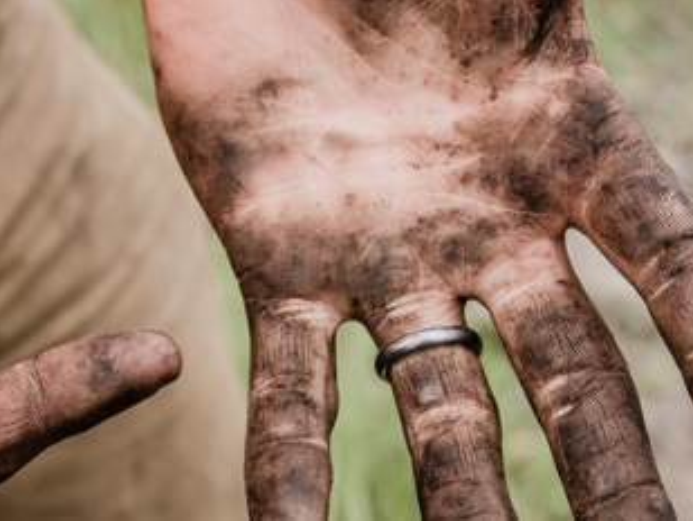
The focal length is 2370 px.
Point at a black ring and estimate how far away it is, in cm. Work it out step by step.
Position in the image: (422, 344)
Endpoints: (375, 358), (474, 331)
Size in pixels = √((474 - 375)² + (358 - 331)²) = 103 px
True size ≈ 2.2 cm
Depth = focal length × true size / size in pixels = 2370 × 2.2 / 103 = 50.6 cm
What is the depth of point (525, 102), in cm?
53.1
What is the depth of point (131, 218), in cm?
65.1
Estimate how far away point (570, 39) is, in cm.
53.7
